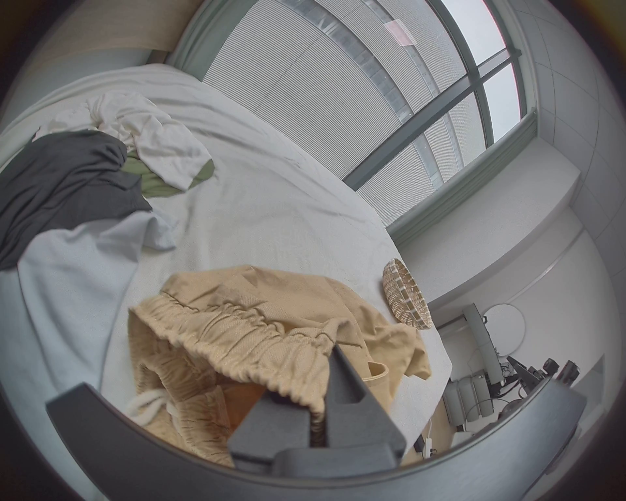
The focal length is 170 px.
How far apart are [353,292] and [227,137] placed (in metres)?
0.525

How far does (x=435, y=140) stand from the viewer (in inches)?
42.67

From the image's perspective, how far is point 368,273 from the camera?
0.532 m

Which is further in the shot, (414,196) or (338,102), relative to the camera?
(414,196)

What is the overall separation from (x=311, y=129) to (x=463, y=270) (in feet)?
6.342

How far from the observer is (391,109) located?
0.980m

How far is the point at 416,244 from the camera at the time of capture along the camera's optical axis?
1798 mm

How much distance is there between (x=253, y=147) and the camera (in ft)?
1.551

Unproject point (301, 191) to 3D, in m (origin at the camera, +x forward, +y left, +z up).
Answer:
(0.534, 0.034, 0.194)

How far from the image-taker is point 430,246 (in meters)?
1.686

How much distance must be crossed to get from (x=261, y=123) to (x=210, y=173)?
0.650 m

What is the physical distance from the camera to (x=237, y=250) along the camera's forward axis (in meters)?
0.248

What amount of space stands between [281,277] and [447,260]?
1991 millimetres

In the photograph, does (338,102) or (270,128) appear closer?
(270,128)

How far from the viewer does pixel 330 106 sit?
93.8cm

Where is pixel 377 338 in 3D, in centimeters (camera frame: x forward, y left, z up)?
(24.5, -10.7, -14.3)

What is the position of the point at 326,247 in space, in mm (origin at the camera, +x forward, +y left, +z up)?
(439, -38, 7)

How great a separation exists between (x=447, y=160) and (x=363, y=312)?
1836mm

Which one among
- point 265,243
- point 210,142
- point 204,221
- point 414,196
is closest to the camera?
point 204,221

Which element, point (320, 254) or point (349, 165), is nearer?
point (320, 254)

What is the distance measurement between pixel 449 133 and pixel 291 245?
175.4 cm

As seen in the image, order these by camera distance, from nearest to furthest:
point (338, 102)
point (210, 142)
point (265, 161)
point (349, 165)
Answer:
point (210, 142) < point (265, 161) < point (338, 102) < point (349, 165)

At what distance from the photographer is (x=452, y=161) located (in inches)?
48.70
